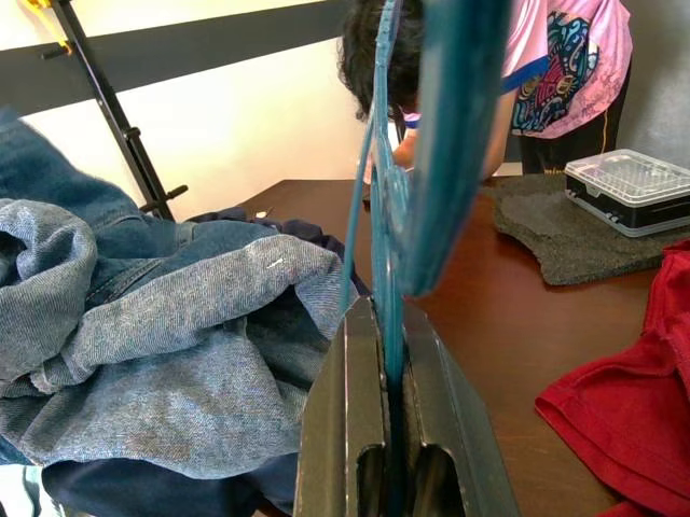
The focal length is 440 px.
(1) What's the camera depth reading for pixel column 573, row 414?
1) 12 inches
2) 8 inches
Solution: 1)
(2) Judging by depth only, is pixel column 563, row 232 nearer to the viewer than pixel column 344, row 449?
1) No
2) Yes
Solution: 1)
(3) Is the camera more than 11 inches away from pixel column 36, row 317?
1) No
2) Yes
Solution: 1)
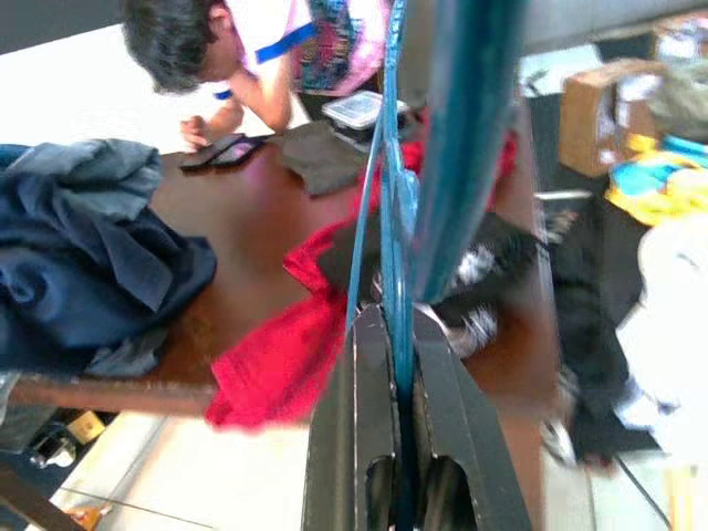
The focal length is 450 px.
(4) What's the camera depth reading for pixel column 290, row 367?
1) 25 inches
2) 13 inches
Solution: 2)
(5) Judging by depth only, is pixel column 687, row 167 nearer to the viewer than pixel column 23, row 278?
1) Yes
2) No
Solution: 2)
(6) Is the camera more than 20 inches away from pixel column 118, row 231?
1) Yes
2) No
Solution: 2)
